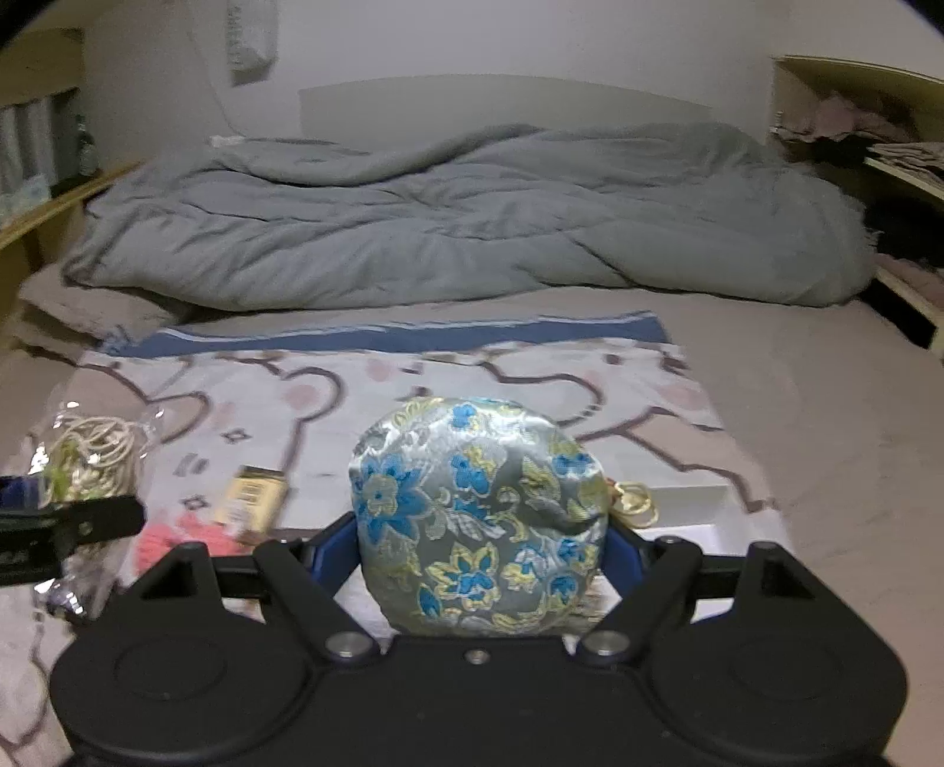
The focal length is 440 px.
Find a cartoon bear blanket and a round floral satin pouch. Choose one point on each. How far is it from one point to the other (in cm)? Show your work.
Cartoon bear blanket: pixel (307, 407), depth ~ 48.7 cm
Round floral satin pouch: pixel (478, 520), depth ~ 11.5 cm
Gap in the image plane ~ 20.6 cm
Depth gap = 48.7 - 11.5 = 37.2 cm
Distance = sqrt(gap in the image plane**2 + depth gap**2) = sqrt(20.6**2 + 37.2**2) = 42.5 cm
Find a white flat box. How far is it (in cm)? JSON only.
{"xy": [688, 514], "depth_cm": 34.0}
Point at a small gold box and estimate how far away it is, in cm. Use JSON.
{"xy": [251, 499], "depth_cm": 35.5}
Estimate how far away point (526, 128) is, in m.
0.91
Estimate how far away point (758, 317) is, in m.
0.67
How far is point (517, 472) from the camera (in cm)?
11.5
